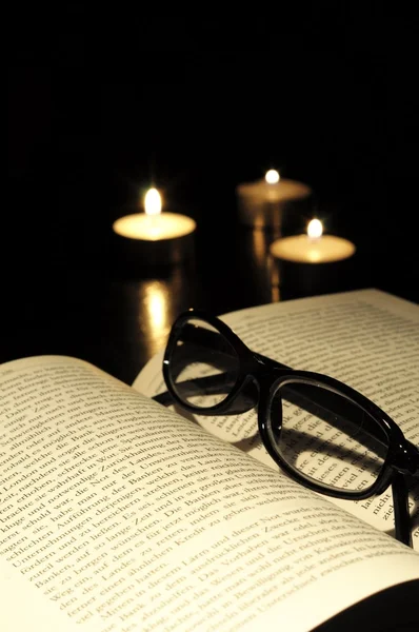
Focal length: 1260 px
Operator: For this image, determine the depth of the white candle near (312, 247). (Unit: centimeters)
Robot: 60.6 centimetres
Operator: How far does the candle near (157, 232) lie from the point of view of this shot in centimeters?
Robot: 63.5 centimetres
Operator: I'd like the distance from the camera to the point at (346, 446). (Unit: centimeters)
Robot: 45.3 centimetres
